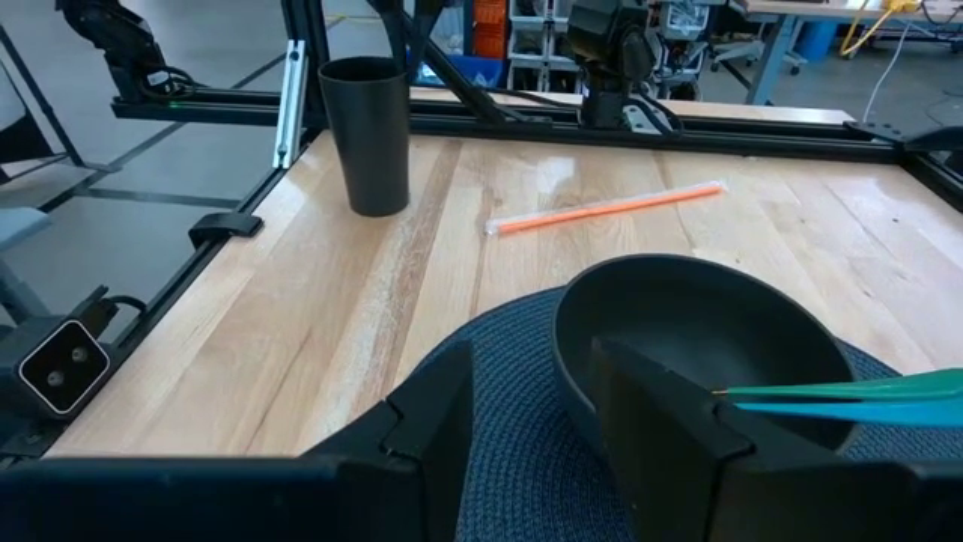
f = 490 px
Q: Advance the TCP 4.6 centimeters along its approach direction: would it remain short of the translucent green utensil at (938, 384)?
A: yes
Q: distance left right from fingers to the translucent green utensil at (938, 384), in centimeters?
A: right: 17.7 centimeters
